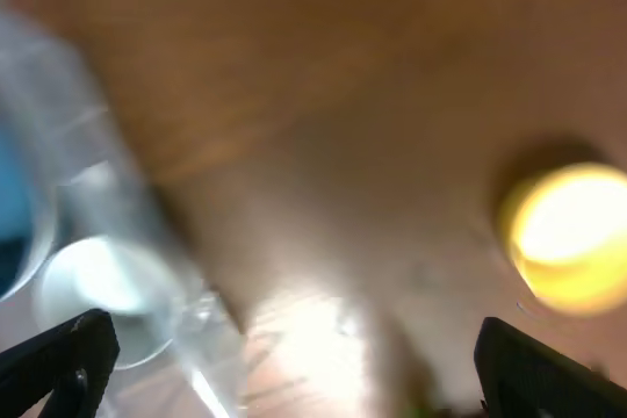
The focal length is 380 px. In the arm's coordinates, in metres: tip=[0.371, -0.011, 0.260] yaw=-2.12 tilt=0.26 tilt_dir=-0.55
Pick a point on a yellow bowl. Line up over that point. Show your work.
Yellow bowl: at (581, 231)
Spot straight below the gripper: (292, 196)
Offset right in the picture ≈ 0.280 m
Offset up in the picture ≈ -0.032 m
Picture right, in the arm's axes = (cos(yaw), sin(yaw)) = (cos(-2.12), sin(-2.12)) = (-0.522, -0.853)
Picture up, in the arm's axes = (-sin(yaw), cos(yaw)) = (0.853, -0.522)
Move = offset right × picture right + offset up × picture up = 0.280 × (-0.522, -0.853) + (-0.032) × (0.853, -0.522) = (-0.173, -0.222) m
Target = tip + move = (0.371, -0.011) + (-0.173, -0.222) = (0.198, -0.233) m
Length of the move = √((-0.173)² + (-0.222)²) = 0.281 m
Already lined up (within 0.02 m)? 0.281 ≥ 0.02, so no
